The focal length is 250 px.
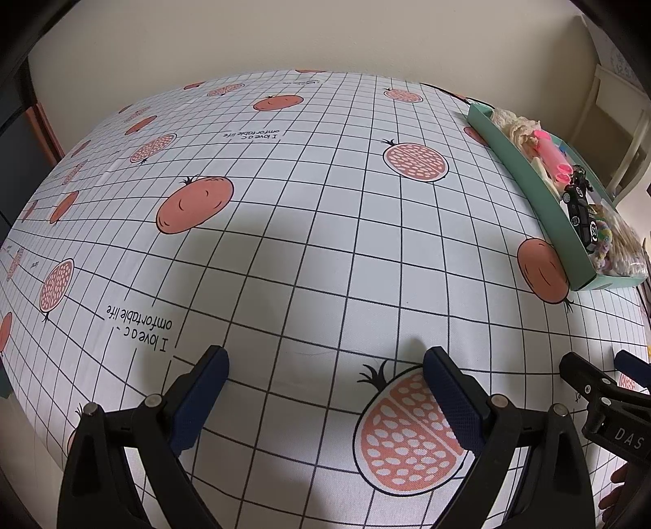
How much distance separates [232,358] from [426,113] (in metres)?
0.362

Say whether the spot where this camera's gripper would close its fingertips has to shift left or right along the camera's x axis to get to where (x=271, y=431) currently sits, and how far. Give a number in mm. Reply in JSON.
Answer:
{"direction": "left", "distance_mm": 25}

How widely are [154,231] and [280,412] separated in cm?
16.0

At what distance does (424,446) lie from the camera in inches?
3.70

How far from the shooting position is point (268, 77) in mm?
360

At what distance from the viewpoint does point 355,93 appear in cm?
29.7

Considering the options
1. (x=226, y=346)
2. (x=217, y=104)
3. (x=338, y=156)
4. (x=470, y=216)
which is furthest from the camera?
(x=217, y=104)

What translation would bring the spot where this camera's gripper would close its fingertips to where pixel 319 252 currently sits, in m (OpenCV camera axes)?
(-0.003, -0.051, 0.018)

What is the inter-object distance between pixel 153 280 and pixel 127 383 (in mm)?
70

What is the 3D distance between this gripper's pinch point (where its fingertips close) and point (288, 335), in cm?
2.0

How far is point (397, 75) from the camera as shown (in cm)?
38.1

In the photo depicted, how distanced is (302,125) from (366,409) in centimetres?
26.4

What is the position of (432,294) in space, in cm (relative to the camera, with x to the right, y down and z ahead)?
(6.2, 0.9, 13.4)

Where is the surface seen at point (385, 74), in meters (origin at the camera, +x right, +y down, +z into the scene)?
(0.130, -0.430, 0.382)

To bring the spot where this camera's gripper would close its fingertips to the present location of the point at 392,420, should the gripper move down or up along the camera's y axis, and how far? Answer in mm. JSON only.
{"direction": "down", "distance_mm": 32}

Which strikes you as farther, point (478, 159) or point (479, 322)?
point (478, 159)

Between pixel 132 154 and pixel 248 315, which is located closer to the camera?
pixel 248 315

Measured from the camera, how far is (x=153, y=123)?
0.292 metres

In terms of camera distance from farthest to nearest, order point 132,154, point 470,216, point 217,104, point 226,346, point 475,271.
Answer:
point 217,104 > point 132,154 > point 470,216 > point 475,271 > point 226,346

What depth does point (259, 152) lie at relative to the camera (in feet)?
0.675

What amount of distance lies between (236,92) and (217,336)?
16.33 inches

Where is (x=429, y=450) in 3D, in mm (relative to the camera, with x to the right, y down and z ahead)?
(51, 83, 93)

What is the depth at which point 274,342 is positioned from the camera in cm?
12.2

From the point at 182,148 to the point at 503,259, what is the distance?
13.04 inches

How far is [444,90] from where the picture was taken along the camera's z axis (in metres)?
0.340

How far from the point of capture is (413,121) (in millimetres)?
248
